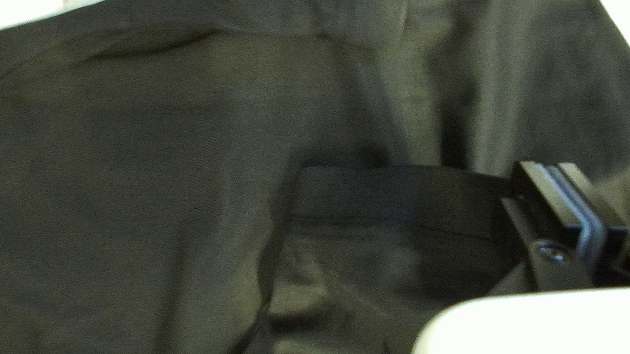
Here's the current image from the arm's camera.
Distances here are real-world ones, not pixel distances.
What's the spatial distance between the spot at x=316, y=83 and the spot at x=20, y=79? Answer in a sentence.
The spot at x=316, y=83 and the spot at x=20, y=79 are 146mm apart.
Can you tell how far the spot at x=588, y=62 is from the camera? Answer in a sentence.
In camera coordinates, the spot at x=588, y=62 has a depth of 213mm.
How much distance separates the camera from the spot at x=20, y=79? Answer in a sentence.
The depth at the spot at x=20, y=79 is 241mm.
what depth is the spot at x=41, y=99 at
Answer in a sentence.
Looking through the camera, the spot at x=41, y=99 is about 242mm away.
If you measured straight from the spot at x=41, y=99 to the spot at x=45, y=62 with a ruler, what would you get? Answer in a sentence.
The spot at x=41, y=99 and the spot at x=45, y=62 sit about 19mm from each other.
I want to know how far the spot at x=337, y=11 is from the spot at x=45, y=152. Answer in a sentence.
The direct distance between the spot at x=337, y=11 and the spot at x=45, y=152 works out to 163mm.
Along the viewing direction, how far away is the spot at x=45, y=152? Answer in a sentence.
The depth of the spot at x=45, y=152 is 245mm.
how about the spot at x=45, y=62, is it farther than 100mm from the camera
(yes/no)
yes
